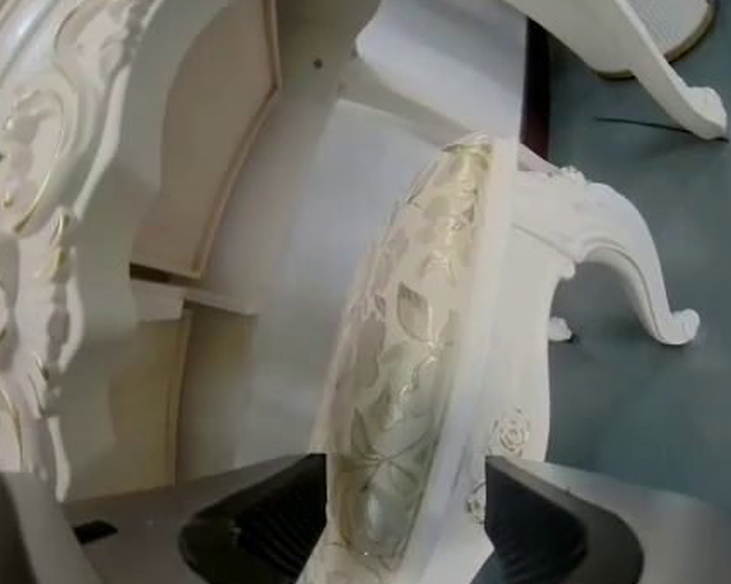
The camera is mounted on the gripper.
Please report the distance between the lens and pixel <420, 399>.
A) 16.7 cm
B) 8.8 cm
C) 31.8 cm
B

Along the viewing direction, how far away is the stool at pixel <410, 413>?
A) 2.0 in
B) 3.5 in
B

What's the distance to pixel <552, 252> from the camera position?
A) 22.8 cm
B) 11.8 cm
B

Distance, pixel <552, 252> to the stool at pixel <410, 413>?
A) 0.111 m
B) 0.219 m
A

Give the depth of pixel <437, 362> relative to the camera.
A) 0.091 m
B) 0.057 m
A

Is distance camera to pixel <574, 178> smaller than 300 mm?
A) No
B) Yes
B

